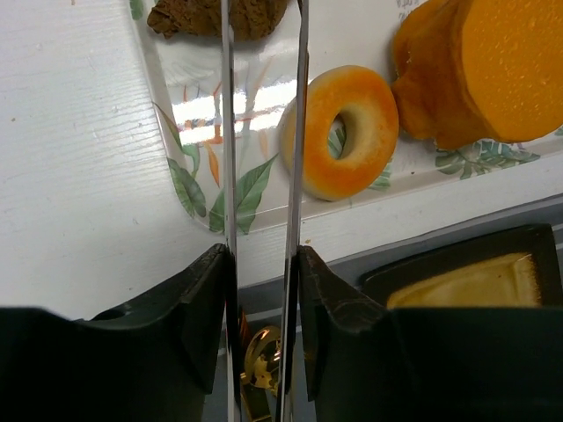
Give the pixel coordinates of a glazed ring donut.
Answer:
(341, 131)

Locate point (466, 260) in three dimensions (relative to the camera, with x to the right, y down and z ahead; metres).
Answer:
(0.166, 0.040, 0.297)

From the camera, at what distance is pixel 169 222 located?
0.264 m

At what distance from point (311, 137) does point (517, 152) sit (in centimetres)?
21.5

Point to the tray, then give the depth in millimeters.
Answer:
(188, 98), 252 millimeters

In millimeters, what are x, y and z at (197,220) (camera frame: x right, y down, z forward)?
(-56, 4, 252)

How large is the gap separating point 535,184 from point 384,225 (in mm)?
162

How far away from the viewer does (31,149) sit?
0.785 ft

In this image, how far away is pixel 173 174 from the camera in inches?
9.58

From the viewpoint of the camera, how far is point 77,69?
239 mm

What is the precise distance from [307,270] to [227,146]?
17.0 centimetres

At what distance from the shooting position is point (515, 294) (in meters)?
0.329

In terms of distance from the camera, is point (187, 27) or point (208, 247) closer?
point (187, 27)

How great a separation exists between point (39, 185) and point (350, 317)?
0.253 metres

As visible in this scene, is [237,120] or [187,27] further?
[237,120]

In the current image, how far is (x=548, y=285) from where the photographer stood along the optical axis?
32.1 centimetres

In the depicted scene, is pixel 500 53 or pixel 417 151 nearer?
pixel 500 53

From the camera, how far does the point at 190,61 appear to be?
0.250m

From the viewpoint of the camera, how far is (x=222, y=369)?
0.911 feet
